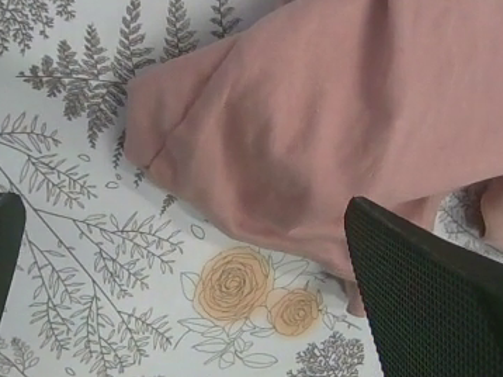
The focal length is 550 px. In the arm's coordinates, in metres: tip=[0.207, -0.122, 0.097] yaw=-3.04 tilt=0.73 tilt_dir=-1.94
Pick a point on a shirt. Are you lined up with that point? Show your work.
Shirt: at (420, 80)
Spot straight below the gripper: (106, 142)
Offset right in the picture: about 0.104 m
Offset up in the picture: about 0.028 m
Picture right, in the arm's axes = (cos(yaw), sin(yaw)) = (cos(-3.04), sin(-3.04)) = (-0.995, -0.101)
Picture up, in the arm's axes = (-sin(yaw), cos(yaw)) = (0.101, -0.995)
Move = offset right * picture right + offset up * picture up = 0.104 * (-0.995, -0.101) + 0.028 * (0.101, -0.995) = (-0.101, -0.038) m
Goal = tip + move = (0.207, -0.122) + (-0.101, -0.038) = (0.106, -0.160) m
Length of the move = sqrt((-0.101)^2 + (-0.038)^2) = 0.108 m
Lined up (within 0.02 m)? 0.108 >= 0.02, so no
